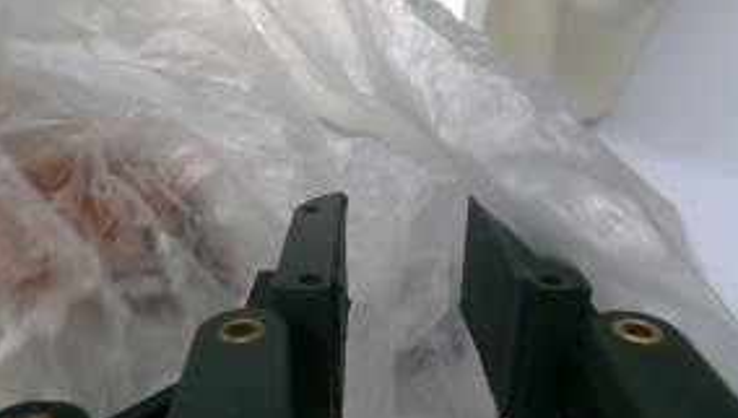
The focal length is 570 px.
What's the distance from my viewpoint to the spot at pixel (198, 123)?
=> About 17.6 centimetres.
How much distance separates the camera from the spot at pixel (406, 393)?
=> About 11.1 centimetres.
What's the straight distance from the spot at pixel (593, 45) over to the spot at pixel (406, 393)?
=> About 9.5 centimetres.
